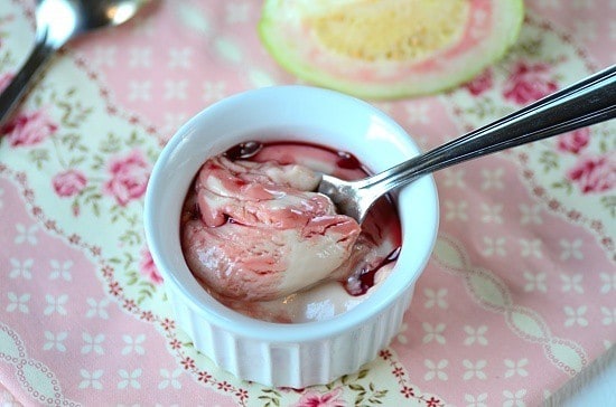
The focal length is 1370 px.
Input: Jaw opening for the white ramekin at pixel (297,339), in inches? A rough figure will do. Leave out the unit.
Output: 3
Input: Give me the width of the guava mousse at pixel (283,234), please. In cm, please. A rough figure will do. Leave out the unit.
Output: 7
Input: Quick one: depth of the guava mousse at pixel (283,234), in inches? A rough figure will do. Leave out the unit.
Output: 16
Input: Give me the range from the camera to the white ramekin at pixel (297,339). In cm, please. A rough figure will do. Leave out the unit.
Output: 40
